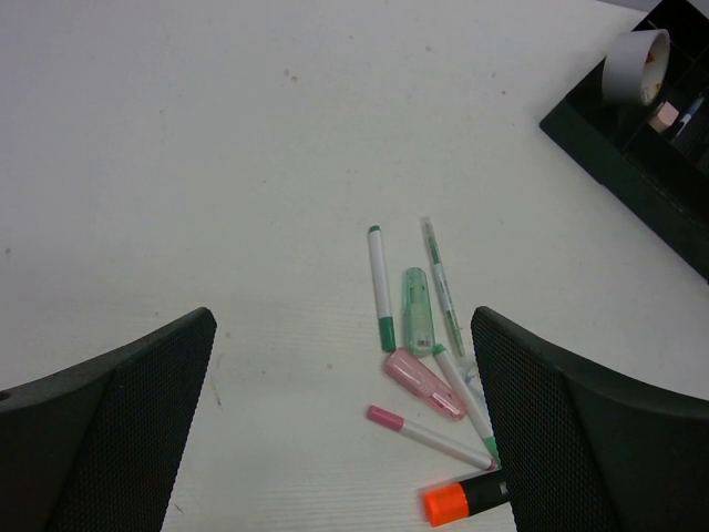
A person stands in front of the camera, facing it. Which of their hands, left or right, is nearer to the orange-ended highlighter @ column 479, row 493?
left
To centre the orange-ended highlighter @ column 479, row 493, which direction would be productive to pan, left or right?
right
